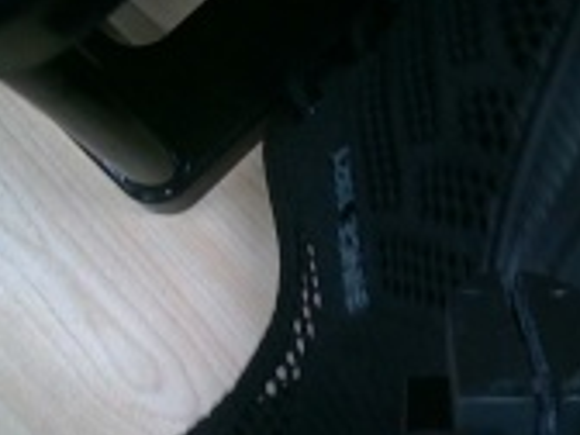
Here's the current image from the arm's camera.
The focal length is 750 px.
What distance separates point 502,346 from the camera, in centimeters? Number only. 8.4
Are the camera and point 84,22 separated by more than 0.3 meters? no
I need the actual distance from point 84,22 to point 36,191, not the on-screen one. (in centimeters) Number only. 11.6
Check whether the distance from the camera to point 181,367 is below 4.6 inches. no
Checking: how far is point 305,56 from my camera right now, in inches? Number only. 9.0
